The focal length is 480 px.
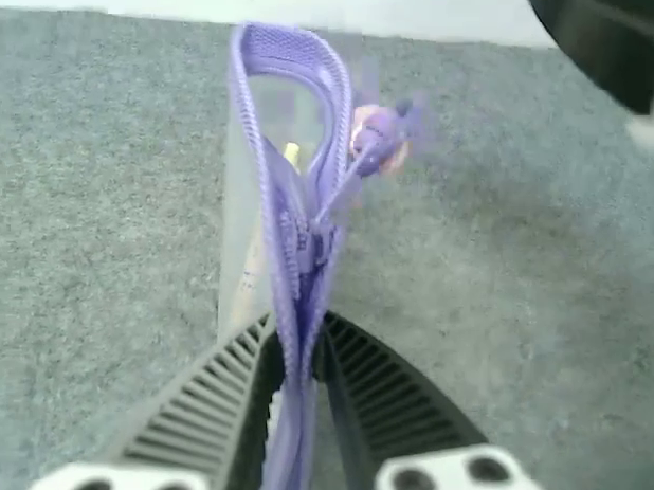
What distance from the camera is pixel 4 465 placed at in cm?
25.5

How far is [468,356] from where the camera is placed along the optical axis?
0.343 metres

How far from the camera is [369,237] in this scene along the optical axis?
38.2 cm

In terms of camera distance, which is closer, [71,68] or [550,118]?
[71,68]

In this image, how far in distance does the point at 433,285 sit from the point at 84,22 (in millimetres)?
398

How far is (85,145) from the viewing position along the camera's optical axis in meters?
0.375

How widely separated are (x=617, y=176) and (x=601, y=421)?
25.9 centimetres

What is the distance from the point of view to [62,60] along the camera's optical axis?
416 mm

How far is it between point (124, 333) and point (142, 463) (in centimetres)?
25.0

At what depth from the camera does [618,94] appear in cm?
12.1

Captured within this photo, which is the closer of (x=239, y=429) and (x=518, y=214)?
(x=239, y=429)

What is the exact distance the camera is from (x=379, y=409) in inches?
3.56

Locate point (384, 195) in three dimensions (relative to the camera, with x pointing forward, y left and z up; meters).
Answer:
(0.409, -0.049, 0.043)

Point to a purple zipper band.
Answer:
(295, 232)

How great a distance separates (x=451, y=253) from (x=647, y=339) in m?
0.168

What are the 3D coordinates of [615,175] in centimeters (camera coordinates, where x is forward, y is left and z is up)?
(48.0, -28.8, 7.0)

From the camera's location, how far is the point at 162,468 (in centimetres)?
7.6

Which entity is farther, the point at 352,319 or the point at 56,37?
the point at 56,37
